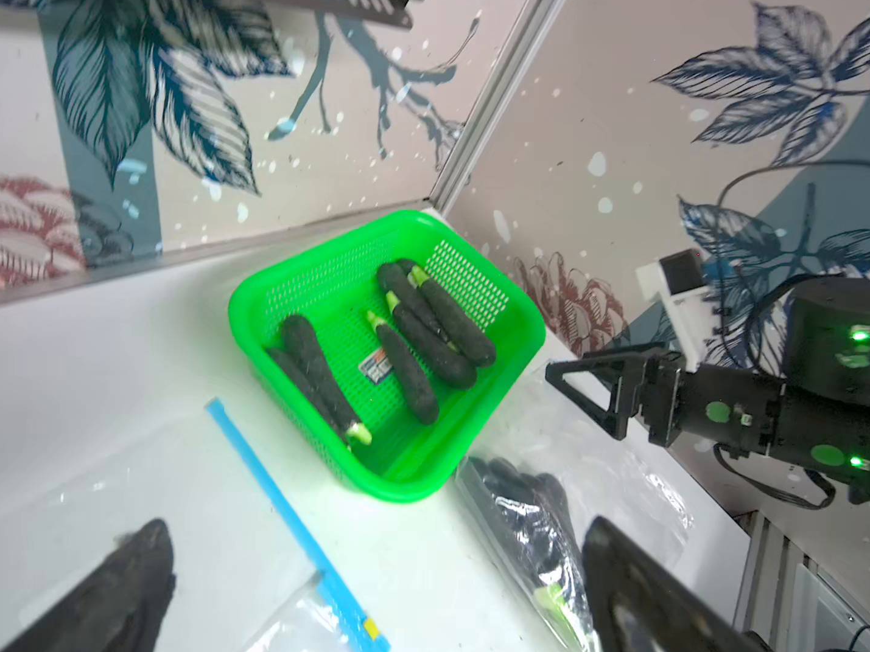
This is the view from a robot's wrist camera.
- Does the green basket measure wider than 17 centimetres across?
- yep
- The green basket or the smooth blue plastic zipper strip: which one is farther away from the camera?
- The green basket, it's more distant.
